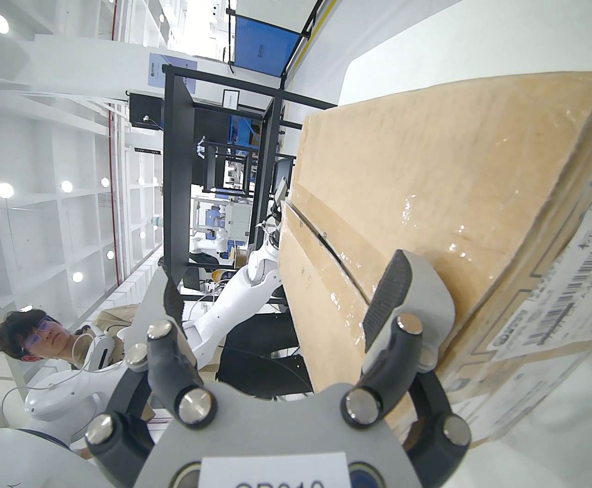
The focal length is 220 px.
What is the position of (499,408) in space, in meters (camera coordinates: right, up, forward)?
(0.137, -0.104, 0.133)

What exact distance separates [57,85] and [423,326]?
5255 millimetres

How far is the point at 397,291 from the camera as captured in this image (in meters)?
0.08

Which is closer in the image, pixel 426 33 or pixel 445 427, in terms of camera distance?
pixel 445 427

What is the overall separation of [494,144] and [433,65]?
0.33m

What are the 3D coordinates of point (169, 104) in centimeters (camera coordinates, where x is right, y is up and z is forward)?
(-37.3, 44.4, 67.5)

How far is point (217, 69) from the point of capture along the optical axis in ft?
11.04

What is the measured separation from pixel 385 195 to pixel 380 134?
4.0cm

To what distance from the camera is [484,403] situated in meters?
0.12

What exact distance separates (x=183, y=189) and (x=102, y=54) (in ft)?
13.46

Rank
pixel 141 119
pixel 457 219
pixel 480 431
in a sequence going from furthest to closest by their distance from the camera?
1. pixel 141 119
2. pixel 480 431
3. pixel 457 219

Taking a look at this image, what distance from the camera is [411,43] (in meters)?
0.33

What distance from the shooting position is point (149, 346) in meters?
0.07

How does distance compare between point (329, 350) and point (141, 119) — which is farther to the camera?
point (141, 119)

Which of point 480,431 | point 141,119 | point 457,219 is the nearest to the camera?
point 457,219

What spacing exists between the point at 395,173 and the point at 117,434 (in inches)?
6.01

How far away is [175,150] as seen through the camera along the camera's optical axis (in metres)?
0.74

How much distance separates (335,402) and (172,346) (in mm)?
52

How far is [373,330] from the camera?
0.08 meters

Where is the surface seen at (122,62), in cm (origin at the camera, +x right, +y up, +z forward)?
(-247.8, 276.7, 309.4)

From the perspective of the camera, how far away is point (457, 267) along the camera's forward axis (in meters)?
0.08

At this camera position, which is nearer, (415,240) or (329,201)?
(415,240)

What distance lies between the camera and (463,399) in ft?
0.34
